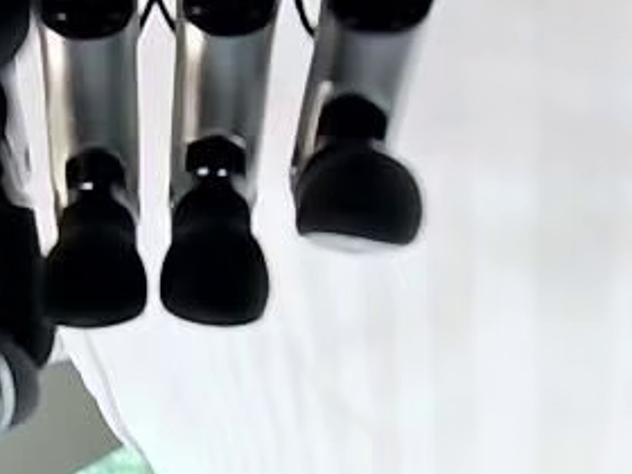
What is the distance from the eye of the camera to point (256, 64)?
12.6 cm

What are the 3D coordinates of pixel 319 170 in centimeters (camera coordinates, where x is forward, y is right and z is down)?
(11.6, 0.0, -1.0)

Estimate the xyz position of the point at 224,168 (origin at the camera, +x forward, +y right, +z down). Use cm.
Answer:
(13.1, -1.6, -1.3)

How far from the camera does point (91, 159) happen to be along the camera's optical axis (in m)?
0.127

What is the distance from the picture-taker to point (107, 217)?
12.5 cm

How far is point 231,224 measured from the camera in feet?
0.412

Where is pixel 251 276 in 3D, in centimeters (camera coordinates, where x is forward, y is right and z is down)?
(12.3, -1.1, 0.7)

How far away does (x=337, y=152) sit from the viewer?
11.7 cm

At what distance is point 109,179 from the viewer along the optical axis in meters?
0.129

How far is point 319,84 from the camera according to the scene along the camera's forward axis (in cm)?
12.0

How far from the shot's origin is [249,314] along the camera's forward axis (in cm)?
12.2

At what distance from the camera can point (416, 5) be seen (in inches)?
4.35
